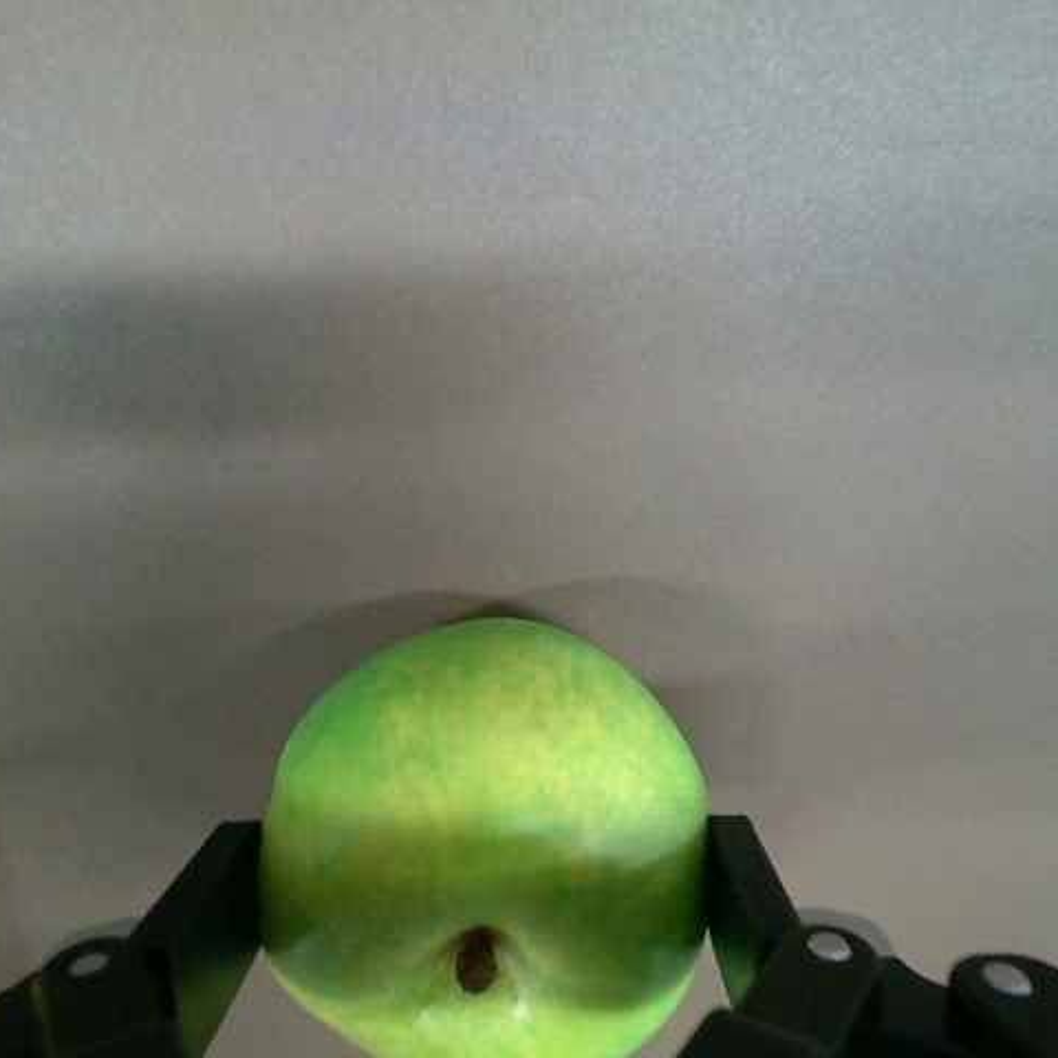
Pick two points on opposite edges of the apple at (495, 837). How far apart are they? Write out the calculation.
Real size ≈ 7.2 cm
Edges: (263, 837), (704, 837)
Apparent size = 704 − 263 = 441 px
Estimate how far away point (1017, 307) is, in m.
0.165
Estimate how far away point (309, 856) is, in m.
0.130
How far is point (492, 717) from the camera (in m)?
0.131
